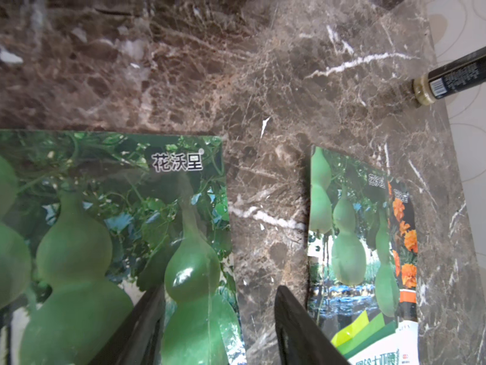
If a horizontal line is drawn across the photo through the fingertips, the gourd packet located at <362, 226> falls above it.
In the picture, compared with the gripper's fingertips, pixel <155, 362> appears lower.
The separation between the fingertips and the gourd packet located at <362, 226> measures 145 mm.
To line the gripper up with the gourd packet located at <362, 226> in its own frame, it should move 123 mm to the right and 20 mm down.
